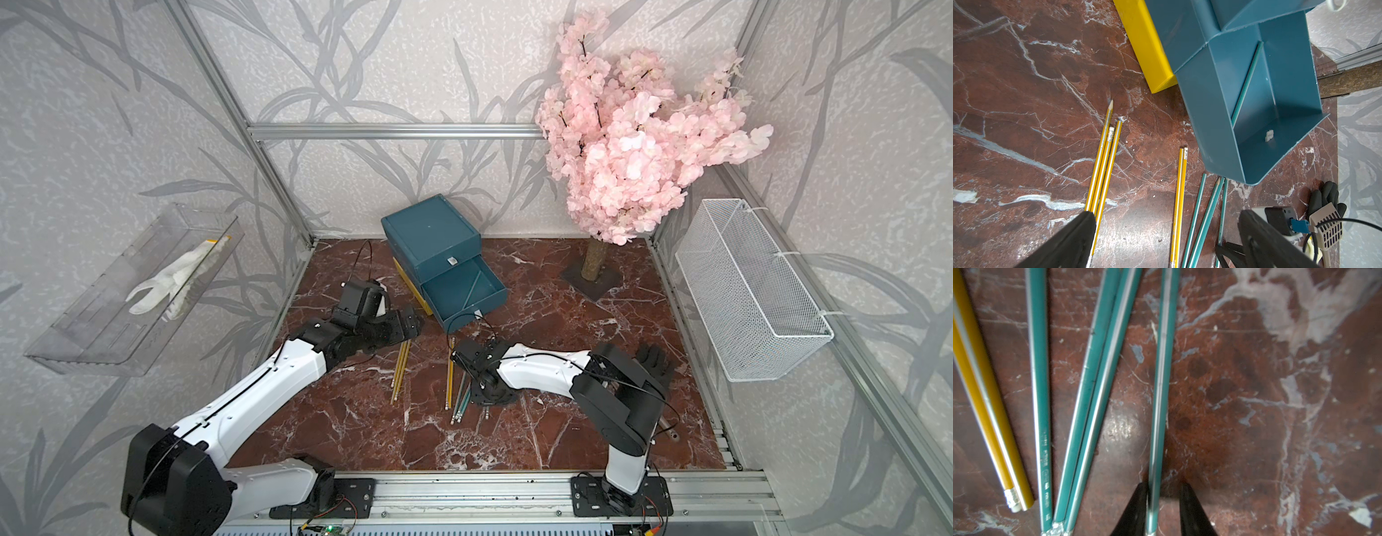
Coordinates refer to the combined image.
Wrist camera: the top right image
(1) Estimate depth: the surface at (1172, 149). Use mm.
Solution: Maybe 258 millimetres.
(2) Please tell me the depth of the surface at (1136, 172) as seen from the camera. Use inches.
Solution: Approximately 9.0 inches.
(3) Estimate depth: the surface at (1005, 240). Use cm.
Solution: Depth: 16.6 centimetres.
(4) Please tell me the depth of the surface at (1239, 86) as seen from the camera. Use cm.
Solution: Estimated at 22.4 centimetres.
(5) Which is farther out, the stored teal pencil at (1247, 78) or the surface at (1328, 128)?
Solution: The more distant is the surface at (1328, 128).
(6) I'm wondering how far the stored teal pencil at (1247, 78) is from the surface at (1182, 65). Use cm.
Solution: They're about 13.1 centimetres apart.
